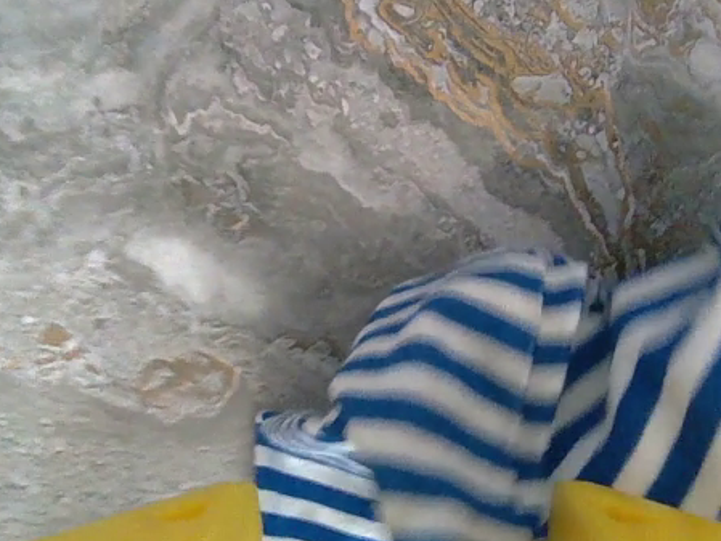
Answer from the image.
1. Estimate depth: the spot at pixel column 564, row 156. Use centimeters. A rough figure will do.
Close to 16 cm.
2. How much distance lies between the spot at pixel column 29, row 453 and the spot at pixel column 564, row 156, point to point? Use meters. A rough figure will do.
Around 0.15 m.
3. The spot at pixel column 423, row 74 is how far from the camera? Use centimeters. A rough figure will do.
Approximately 15 cm.
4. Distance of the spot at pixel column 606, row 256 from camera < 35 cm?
yes
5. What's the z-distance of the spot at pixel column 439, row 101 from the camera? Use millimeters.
I'd estimate 154 mm.
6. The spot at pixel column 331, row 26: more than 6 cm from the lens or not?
yes
